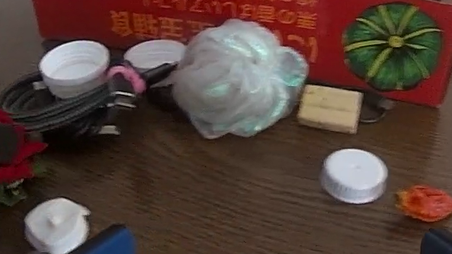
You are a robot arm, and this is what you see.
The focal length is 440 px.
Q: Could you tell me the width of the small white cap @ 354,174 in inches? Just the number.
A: 1.2
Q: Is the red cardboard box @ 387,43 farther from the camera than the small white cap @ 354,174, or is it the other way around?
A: red cardboard box
